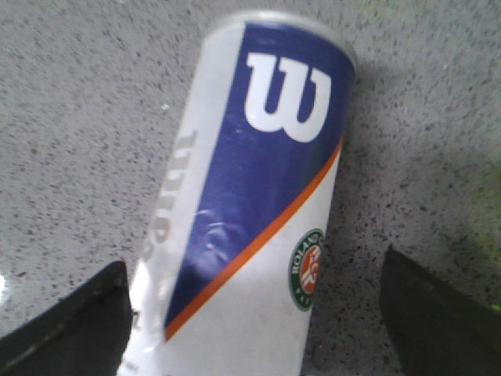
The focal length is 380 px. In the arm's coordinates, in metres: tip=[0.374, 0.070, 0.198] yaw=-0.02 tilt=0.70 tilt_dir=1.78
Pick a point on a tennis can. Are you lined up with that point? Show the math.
Tennis can: at (250, 204)
Where the gripper would land if it went straight down: (266, 287)
Offset right in the image ~ -0.004 m
Offset up in the image ~ 0.028 m
Image right, in the arm's axes = (cos(yaw), sin(yaw)) = (cos(-0.02), sin(-0.02)) = (1.000, -0.020)
Image up, in the arm's axes = (-sin(yaw), cos(yaw)) = (0.020, 1.000)
Move = offset right * image right + offset up * image up = -0.004 * (1.000, -0.020) + 0.028 * (0.020, 1.000) = (-0.003, 0.028) m
New position = tip + move = (0.374, 0.070) + (-0.003, 0.028) = (0.371, 0.098) m
Length of the move = sqrt((-0.003)**2 + 0.028**2) = 0.028 m
Lined up (within 0.02 m)? 0.028 >= 0.02, so no
